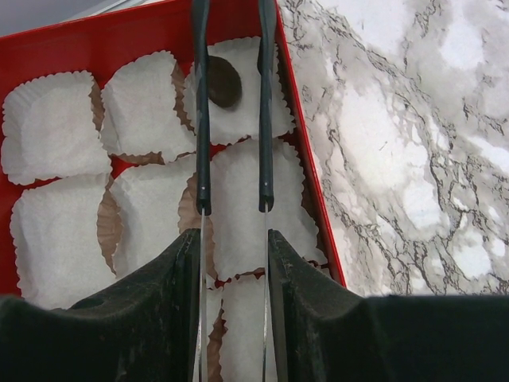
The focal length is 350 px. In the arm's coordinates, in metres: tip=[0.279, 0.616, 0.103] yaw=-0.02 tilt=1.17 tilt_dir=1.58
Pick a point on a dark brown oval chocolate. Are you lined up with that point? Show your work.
Dark brown oval chocolate: pixel (223, 81)
Where the gripper would land if it went straight down: (246, 255)
Gap right in the picture: about -0.013 m
Gap up in the picture: about 0.114 m
Picture right, in the arm's axes = (cos(yaw), sin(yaw)) = (cos(-0.02), sin(-0.02)) = (1.000, -0.020)
Picture up, in the arm's axes = (-sin(yaw), cos(yaw)) = (0.020, 1.000)
Move = gap right * picture right + gap up * picture up = -0.013 * (1.000, -0.020) + 0.114 * (0.020, 1.000) = (-0.011, 0.114) m
Target = tip + move = (0.279, 0.616) + (-0.011, 0.114) = (0.268, 0.730) m
Distance to move = sqrt((-0.011)^2 + 0.114^2) = 0.115 m
Lined up (within 0.02 m)? 0.115 >= 0.02, so no
